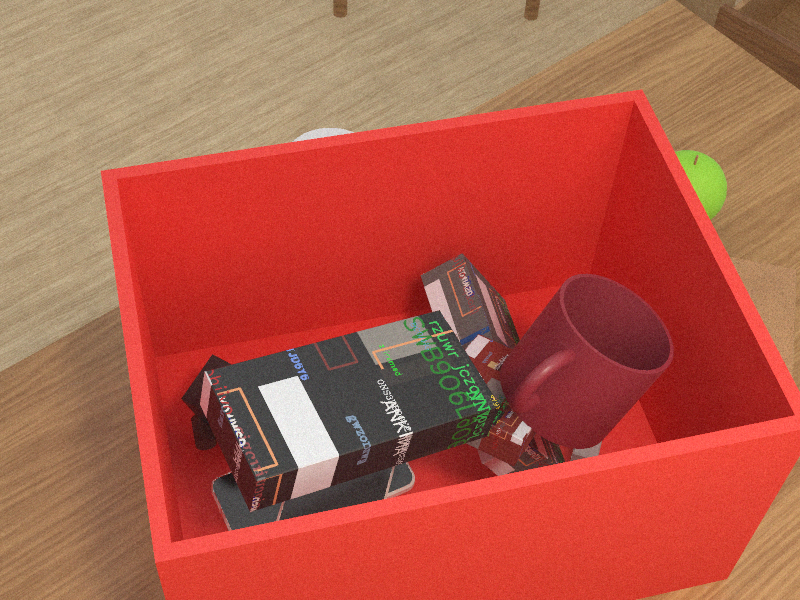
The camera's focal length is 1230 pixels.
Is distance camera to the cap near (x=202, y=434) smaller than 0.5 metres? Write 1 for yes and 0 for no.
0
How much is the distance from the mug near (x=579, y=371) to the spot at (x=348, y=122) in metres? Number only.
1.524
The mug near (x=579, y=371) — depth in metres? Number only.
0.798
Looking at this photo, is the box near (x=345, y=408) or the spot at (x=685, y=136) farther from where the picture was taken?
spot at (x=685, y=136)
